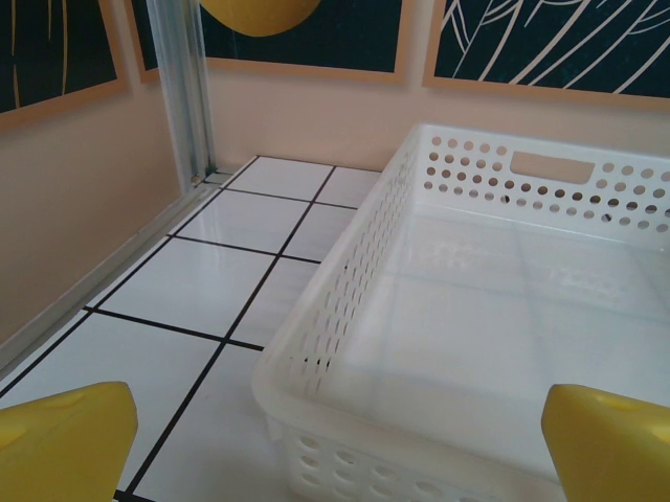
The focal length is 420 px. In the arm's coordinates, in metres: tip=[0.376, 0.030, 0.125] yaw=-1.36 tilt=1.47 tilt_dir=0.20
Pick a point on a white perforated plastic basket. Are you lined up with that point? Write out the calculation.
White perforated plastic basket: pixel (479, 284)
Going straight down, the gripper lands: below the image
Error right in the image ≈ 0.116 m
Error up in the image ≈ 0.195 m
Image right, in the arm's axes = (cos(yaw), sin(yaw)) = (cos(-1.36), sin(-1.36)) = (0.209, -0.978)
Image up, in the arm's axes = (-sin(yaw), cos(yaw)) = (0.978, 0.209)
Move = error right × image right + error up × image up = 0.116 × (0.209, -0.978) + 0.195 × (0.978, 0.209) = (0.215, -0.073) m
New position = tip + move = (0.376, 0.030) + (0.215, -0.073) = (0.591, -0.043) m
Length of the move = √(0.215² + (-0.073)²) = 0.227 m
Lined up (within 0.02 m)? 0.227 ≥ 0.02, so no
